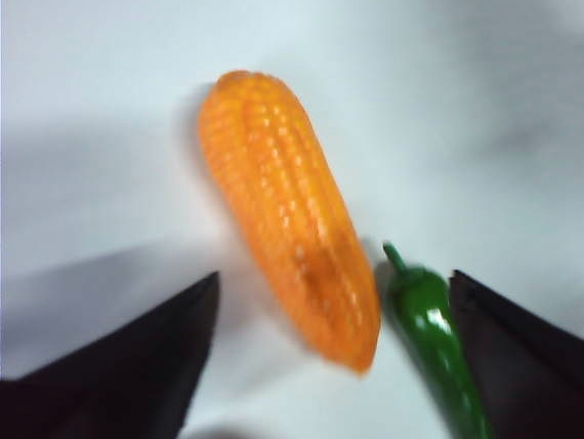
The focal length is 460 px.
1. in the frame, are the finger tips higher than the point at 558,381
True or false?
True.
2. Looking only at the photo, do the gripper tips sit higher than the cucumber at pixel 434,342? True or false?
True.
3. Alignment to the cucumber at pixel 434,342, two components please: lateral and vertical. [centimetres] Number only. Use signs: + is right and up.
4.4, -6.3
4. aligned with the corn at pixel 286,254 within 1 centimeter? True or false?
False.
